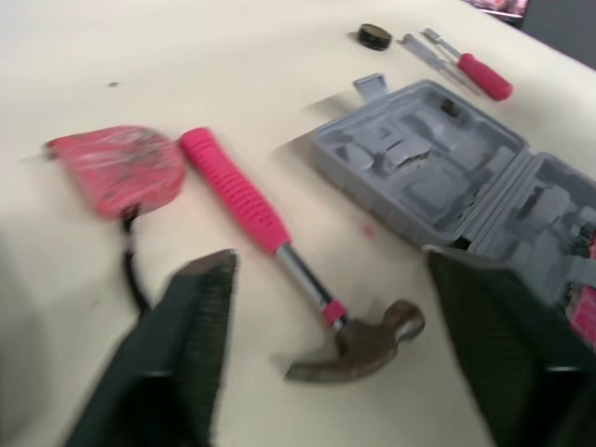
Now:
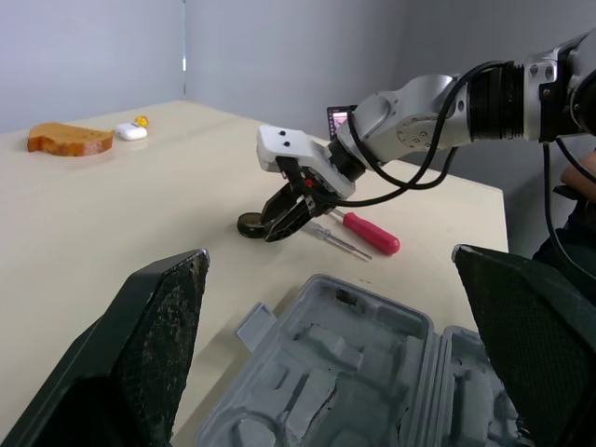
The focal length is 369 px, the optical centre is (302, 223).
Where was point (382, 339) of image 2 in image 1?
[475, 144]
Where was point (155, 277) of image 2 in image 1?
on the gripper
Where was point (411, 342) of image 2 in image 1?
[503, 149]
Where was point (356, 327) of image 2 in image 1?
[454, 130]
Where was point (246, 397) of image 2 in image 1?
[354, 133]
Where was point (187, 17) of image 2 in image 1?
out of view
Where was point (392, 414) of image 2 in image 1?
[472, 185]
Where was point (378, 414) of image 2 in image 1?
[460, 182]
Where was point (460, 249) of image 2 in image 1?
on the gripper
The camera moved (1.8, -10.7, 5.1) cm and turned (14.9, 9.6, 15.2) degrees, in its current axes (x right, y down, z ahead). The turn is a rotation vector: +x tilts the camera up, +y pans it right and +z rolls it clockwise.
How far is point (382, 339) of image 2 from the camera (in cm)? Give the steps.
Same point in image 1: (475, 144)
Lens distortion: small
Without the rotation = (475, 144) rotated by (-14.9, -9.6, -15.2) degrees = (389, 211)
Parallax in y = 211 - 339 = -128 px
Pixels from centre = 211 - 223 = -12 px
Depth = (focal length * move down - pixels from centre * move ahead) / parallax = (369 * (-10.7) - (-12) * 5.1) / (-128) = (-3948.3 - (-61.2)) / (-128) = -3887.1 / (-128) = 30.4 cm
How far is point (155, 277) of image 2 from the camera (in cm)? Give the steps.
Same point in image 1: it moves with the camera, so can't triangulate
Depth ≈ 7.3 cm
